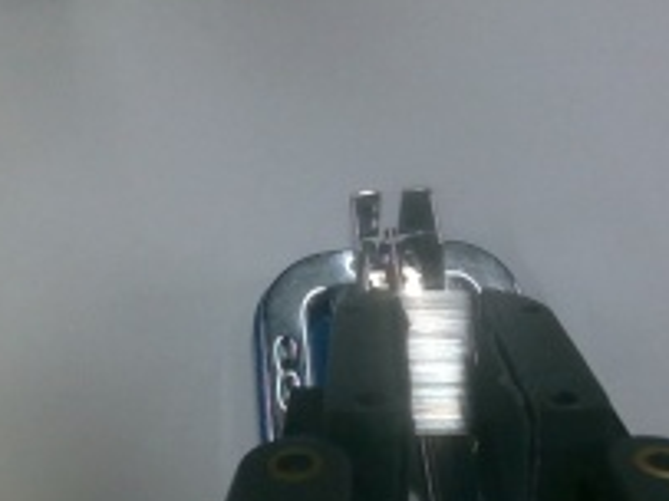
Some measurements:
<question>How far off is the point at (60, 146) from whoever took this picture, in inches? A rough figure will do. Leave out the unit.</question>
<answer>7</answer>
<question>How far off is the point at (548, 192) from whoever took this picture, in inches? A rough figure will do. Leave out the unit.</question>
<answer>7</answer>
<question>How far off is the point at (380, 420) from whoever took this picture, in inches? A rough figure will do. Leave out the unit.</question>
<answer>3</answer>
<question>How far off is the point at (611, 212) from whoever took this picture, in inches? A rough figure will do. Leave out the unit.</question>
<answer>7</answer>
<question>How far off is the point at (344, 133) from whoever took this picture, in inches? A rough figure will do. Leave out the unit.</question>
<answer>7</answer>
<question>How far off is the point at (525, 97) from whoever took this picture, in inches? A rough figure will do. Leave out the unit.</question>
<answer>8</answer>
